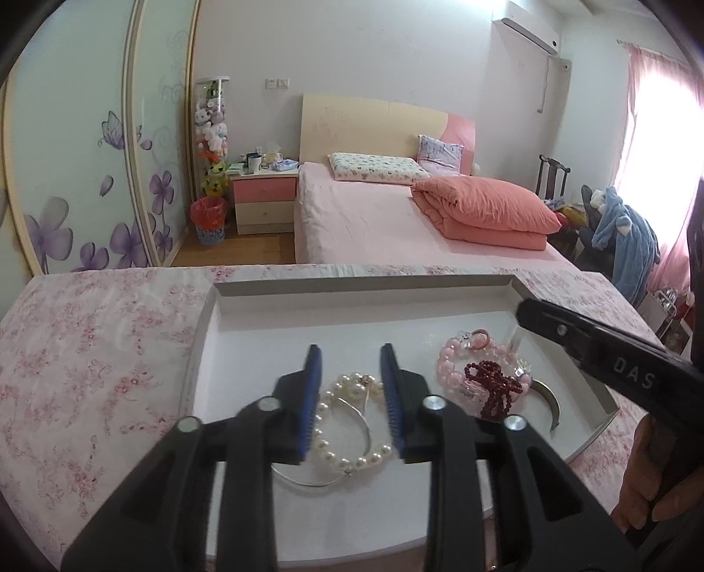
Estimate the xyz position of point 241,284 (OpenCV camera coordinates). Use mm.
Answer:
(-94, -2, 220)

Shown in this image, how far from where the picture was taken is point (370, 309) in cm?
25.2

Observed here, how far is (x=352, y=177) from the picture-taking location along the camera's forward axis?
1.599 m

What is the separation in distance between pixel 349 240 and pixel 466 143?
1770mm

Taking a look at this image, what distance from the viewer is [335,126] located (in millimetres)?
1765

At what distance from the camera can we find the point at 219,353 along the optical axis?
19.4 cm

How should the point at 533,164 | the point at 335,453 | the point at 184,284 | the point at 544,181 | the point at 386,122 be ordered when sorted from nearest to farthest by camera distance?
the point at 335,453 → the point at 184,284 → the point at 386,122 → the point at 544,181 → the point at 533,164

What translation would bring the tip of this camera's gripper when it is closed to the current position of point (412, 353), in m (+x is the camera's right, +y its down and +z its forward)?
(0.052, 0.021, 0.089)

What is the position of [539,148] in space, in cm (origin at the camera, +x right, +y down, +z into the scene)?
(208.7, -153.6, 215.9)

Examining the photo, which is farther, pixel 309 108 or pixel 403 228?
pixel 309 108

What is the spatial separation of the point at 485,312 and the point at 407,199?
1.336 meters

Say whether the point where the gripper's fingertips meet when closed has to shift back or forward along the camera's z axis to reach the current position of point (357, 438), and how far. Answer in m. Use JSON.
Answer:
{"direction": "forward", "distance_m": 0.025}

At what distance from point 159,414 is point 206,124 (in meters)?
1.945

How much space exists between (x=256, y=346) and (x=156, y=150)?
5.457ft

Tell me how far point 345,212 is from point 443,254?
48.9 cm

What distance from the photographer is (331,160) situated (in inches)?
68.31

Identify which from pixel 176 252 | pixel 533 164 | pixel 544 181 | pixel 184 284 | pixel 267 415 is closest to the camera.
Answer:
pixel 267 415

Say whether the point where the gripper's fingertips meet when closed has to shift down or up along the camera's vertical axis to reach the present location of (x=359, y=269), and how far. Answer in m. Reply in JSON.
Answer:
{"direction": "up", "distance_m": 0.056}

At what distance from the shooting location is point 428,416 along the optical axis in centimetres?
7.1

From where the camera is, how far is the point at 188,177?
5.650 feet

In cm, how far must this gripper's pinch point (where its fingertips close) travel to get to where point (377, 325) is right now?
11.3

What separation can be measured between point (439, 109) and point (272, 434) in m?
2.479

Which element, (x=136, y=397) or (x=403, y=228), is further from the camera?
(x=403, y=228)

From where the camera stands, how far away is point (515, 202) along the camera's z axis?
3.521 ft

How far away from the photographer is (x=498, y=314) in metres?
0.271

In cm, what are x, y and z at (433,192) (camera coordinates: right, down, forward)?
(41.1, -47.4, 124.8)

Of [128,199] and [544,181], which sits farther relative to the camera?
[544,181]
